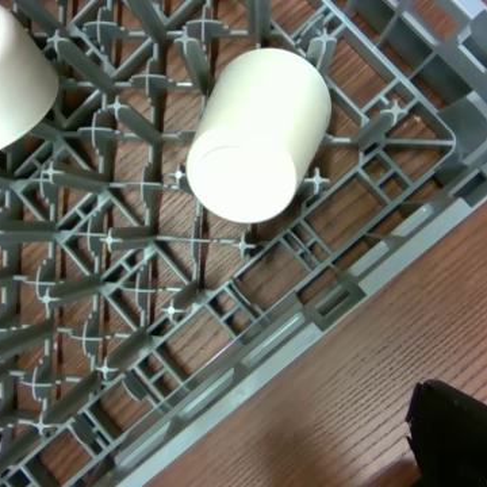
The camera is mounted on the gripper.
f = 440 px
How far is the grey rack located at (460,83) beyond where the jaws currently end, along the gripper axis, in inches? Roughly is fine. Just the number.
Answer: 8
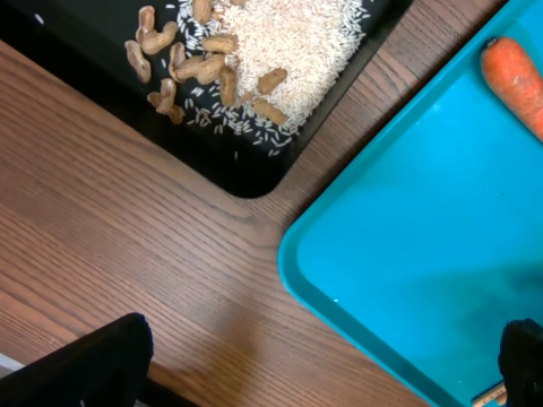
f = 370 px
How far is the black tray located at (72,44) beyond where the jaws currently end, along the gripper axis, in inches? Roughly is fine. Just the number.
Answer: 8
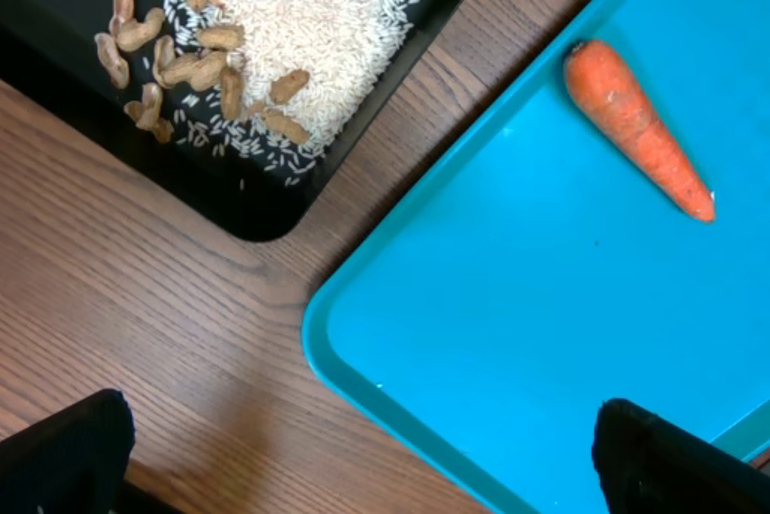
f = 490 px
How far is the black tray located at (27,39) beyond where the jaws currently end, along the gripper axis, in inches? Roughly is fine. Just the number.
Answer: 8
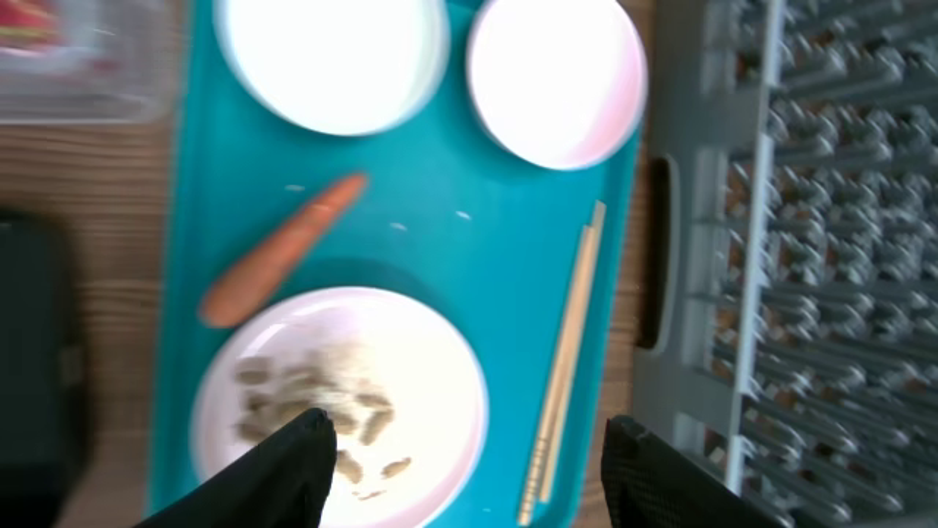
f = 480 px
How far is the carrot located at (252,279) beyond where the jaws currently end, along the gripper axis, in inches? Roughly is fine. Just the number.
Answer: 7
